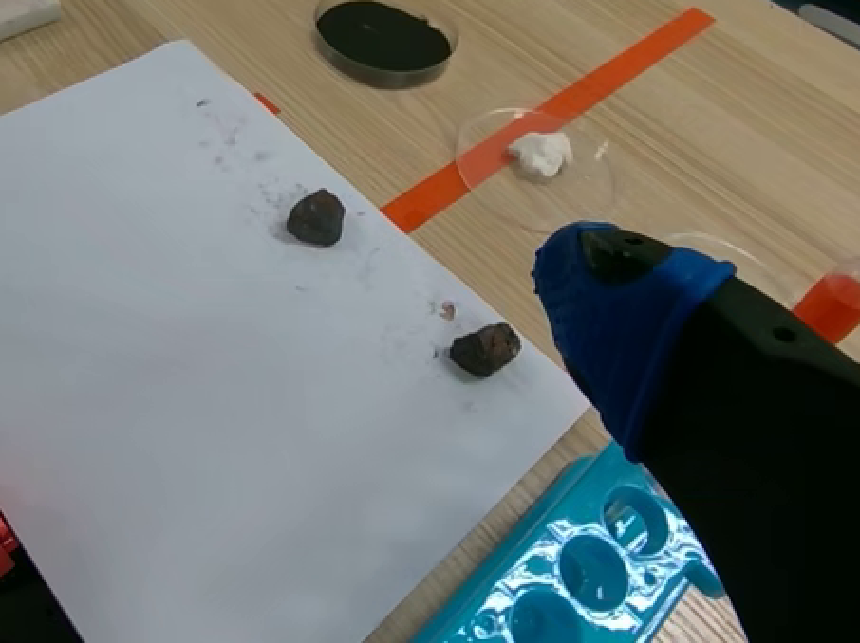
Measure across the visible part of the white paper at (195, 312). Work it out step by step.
Actual span ≈ 21.3 cm
Opposite edges: (2, 510), (334, 171)
Span in the image = √((334 - 2)² + (510 - 171)²) = 474 px
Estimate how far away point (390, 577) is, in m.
0.27
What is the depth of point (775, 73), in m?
0.49
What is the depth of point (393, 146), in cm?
40.4
